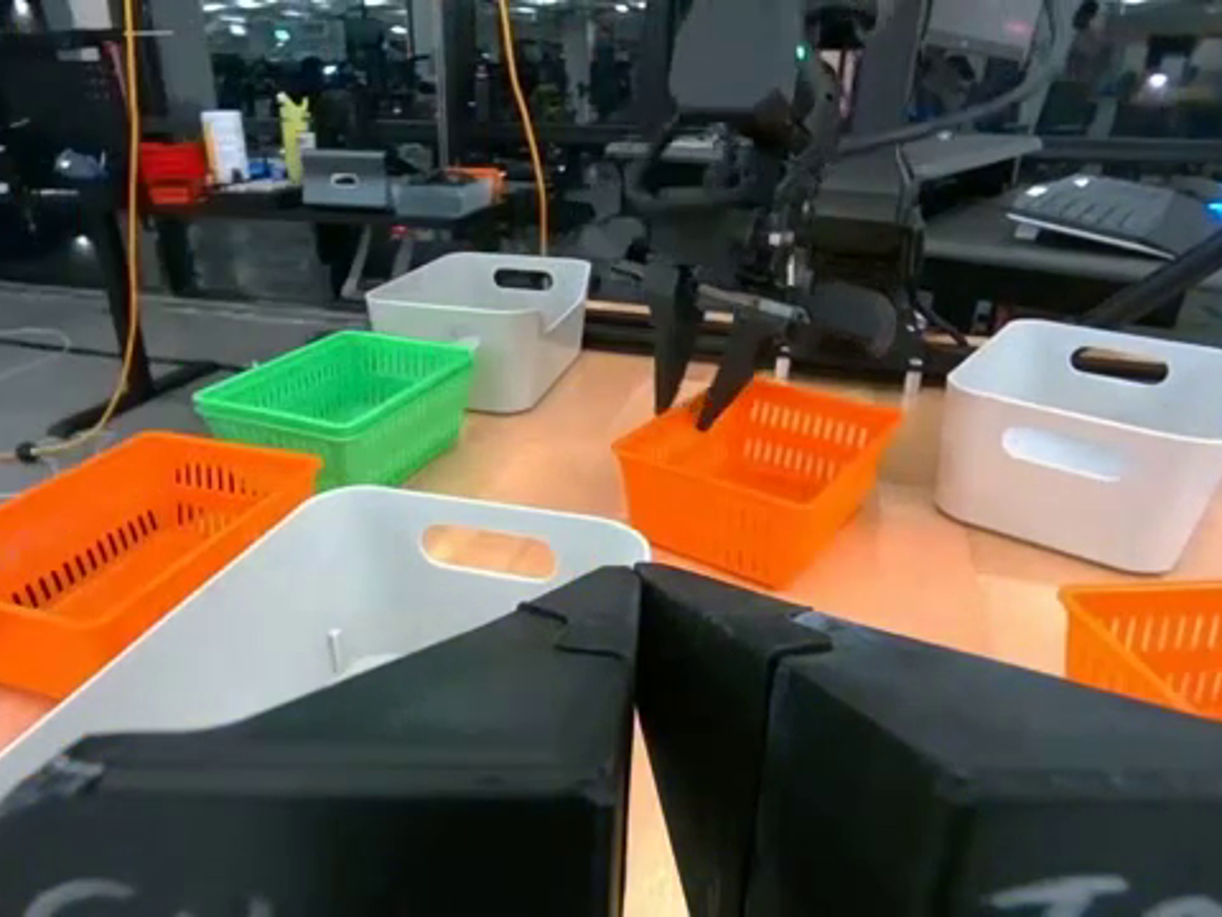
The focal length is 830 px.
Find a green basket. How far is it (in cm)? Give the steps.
Position in the image: (400, 416)
Endpoints: (206, 423), (467, 397)
Span in the image = sqrt((467 - 206)^2 + (423 - 397)^2) = 262 px
Actual span ≈ 16.7 cm
Depth = focal length * actual span / span in the image = 830 * 16.7 / 262 = 52.9 cm
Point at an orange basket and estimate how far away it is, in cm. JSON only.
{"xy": [44, 584], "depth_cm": 38.9}
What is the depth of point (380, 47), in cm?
280.9
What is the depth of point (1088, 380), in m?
0.561
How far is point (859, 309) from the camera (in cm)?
44.8
